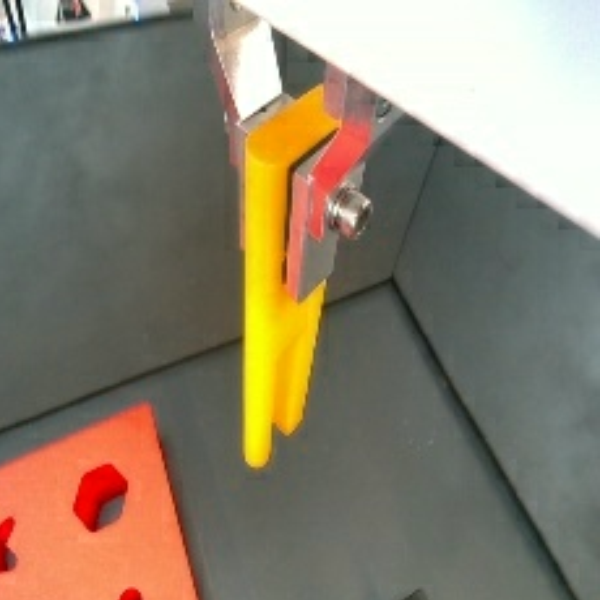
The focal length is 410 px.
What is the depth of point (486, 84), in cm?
6.5
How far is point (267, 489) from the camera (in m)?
0.332
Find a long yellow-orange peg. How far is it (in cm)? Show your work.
Position in the image: (280, 332)
Edge pixels: (270, 456), (292, 104)
Size in pixels = sqrt((292 - 270)^2 + (456 - 104)^2) = 353 px
Real size: about 15.6 cm
Distance = focal length * real size / size in pixels = 410 * 15.6 / 353 = 18.1 cm
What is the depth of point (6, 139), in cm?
30.2
